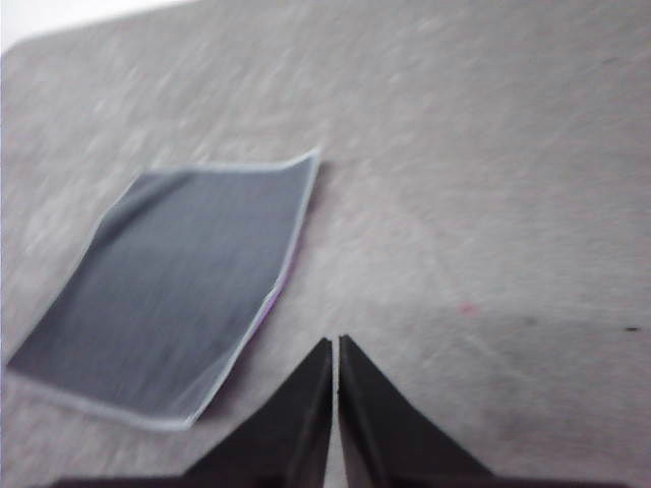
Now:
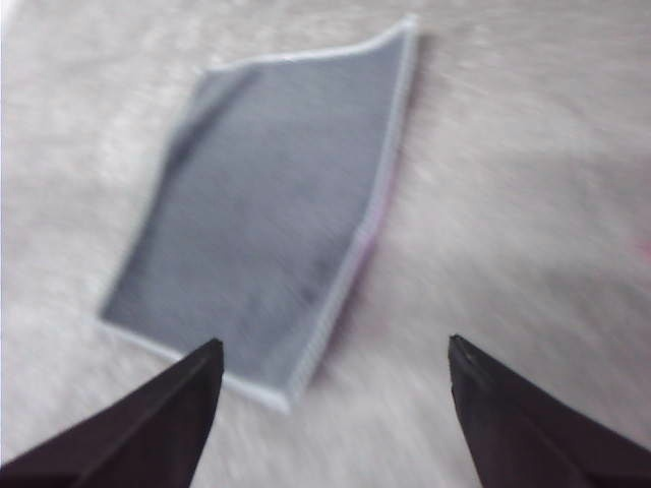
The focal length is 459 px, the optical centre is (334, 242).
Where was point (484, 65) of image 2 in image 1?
[365, 187]
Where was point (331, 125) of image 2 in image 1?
[250, 218]
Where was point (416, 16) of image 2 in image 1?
[320, 151]
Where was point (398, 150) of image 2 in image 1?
[301, 238]
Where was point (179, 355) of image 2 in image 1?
[82, 402]
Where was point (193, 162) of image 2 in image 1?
[123, 240]
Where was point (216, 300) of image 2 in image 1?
[128, 354]
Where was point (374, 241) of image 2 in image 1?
[277, 303]
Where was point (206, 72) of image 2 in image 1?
[146, 172]
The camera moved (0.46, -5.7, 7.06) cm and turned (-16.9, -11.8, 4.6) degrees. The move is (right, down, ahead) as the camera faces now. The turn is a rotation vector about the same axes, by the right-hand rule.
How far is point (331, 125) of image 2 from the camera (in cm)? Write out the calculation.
Match in image 1: (250, 218)
Lens distortion: small
Corrected for the turn = (250, 218) rotated by (16.9, 11.8, -4.6) degrees = (337, 81)
Disparity in y = 81 - 125 = -44 px
Pixels from centre = 81 - 242 = -161 px
Depth = (focal length * move down - pixels from centre * move ahead) / disparity = (459 * (-5.7) - (-161) * 7.06) / (-44) = (-2616.3 - (-1136.66)) / (-44) = -1479.64 / (-44) = 33.6 cm
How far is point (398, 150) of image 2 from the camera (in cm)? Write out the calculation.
Match in image 1: (301, 238)
Lens distortion: small
Corrected for the turn = (301, 238) rotated by (16.9, 11.8, -4.6) degrees = (391, 96)
Disparity in y = 96 - 150 = -54 px
Pixels from centre = 96 - 242 = -146 px
Depth = (focal length * move down - pixels from centre * move ahead) / disparity = (459 * (-5.7) - (-146) * 7.06) / (-54) = (-2616.3 - (-1030.76)) / (-54) = -1585.54 / (-54) = 29.4 cm
